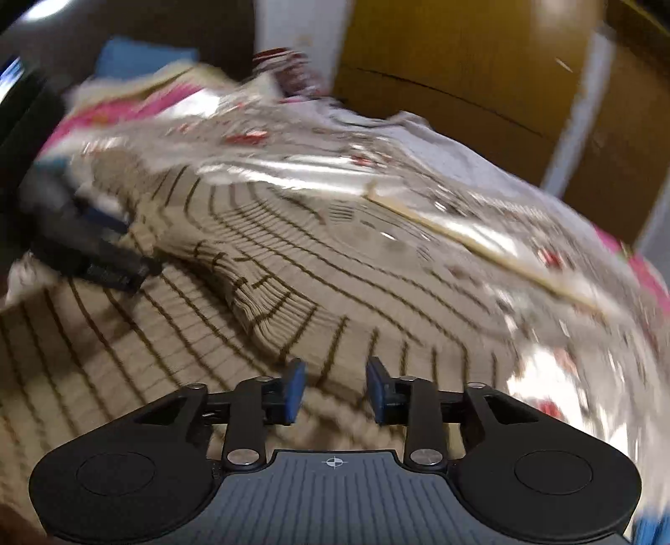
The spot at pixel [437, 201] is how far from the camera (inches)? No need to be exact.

21

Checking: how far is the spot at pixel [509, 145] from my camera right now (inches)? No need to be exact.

65

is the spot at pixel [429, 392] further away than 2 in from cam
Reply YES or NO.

YES

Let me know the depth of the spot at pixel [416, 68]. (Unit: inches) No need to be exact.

65

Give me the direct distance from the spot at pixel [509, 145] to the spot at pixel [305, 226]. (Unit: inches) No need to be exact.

76

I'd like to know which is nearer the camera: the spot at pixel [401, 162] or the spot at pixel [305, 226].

spot at pixel [305, 226]

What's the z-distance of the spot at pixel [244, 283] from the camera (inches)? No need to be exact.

9

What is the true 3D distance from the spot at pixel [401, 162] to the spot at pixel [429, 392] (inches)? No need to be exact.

25

